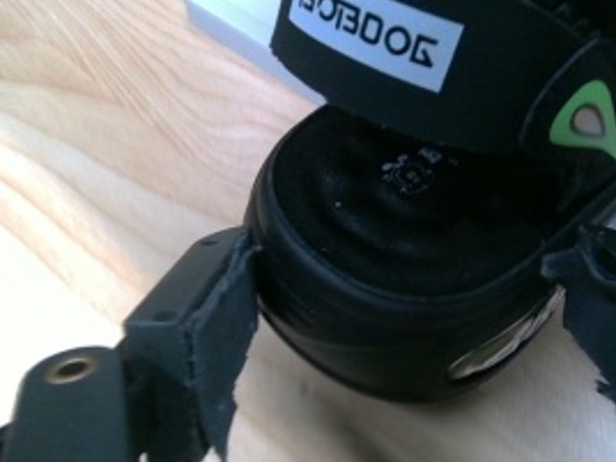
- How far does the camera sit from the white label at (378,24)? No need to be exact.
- 8 centimeters.
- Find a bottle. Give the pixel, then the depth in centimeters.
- I'd need a view that shows the bottle, and this one doesn't.
